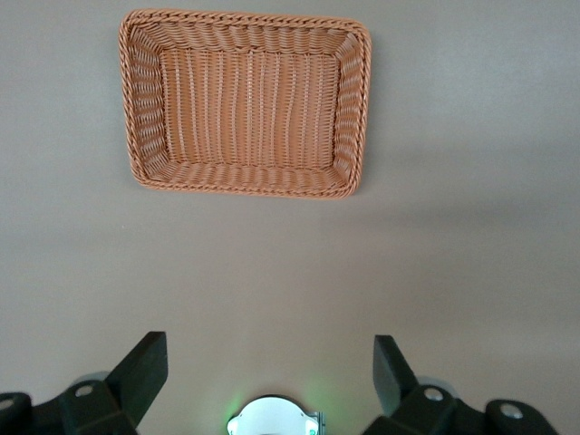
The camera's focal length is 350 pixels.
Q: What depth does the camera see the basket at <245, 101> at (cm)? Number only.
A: 54.8
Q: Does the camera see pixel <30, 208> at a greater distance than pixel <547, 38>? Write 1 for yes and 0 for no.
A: 1
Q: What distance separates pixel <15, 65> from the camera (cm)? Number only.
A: 54.2
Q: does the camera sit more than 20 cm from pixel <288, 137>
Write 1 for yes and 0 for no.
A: 1
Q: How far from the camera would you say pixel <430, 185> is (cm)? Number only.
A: 58.0
